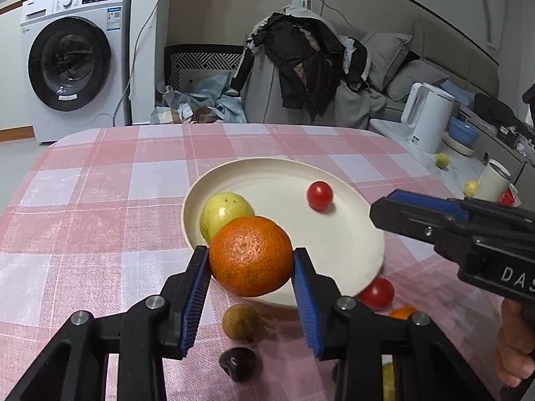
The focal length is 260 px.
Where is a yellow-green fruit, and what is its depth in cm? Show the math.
Position in the image: (224, 212)
Edges: (199, 227), (244, 198)
Size in the image = √((244 - 199)² + (227 - 198)²) = 54 px
Real size ≈ 5.2 cm
Depth = focal length × real size / size in the image = 260 × 5.2 / 54 = 25.0 cm
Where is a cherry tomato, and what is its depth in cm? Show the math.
Position in the image: (319, 195)
Edges: (319, 181), (319, 213)
Size in the image = 213 - 181 = 32 px
Real size ≈ 4.2 cm
Depth = focal length × real size / size in the image = 260 × 4.2 / 32 = 34.1 cm
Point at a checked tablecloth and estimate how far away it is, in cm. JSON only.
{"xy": [91, 225], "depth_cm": 26.4}
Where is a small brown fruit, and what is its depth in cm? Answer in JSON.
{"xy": [241, 322], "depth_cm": 18.3}
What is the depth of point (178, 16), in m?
1.785
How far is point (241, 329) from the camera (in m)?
0.182
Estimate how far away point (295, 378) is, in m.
0.166
